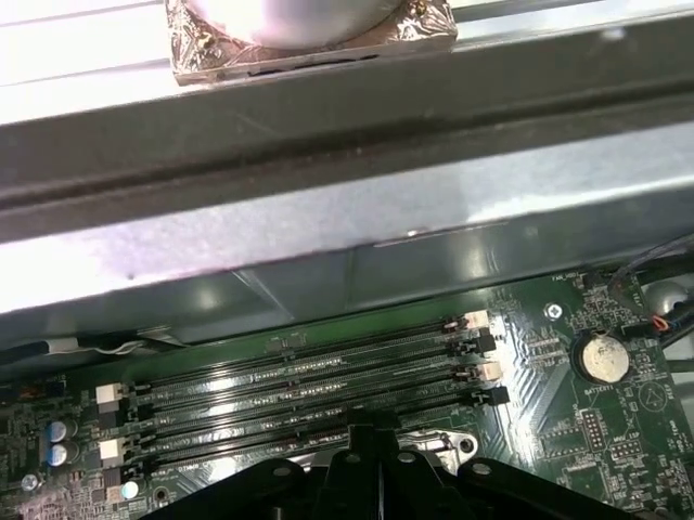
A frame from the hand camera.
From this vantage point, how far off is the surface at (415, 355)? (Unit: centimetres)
18.5
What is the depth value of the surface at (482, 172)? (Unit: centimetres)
4.3
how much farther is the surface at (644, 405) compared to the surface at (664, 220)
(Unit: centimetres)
5.8
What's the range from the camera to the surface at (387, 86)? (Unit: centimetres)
4.4
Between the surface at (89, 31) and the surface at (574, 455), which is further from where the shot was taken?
surface at (89, 31)
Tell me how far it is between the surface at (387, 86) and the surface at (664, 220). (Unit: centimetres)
12.3
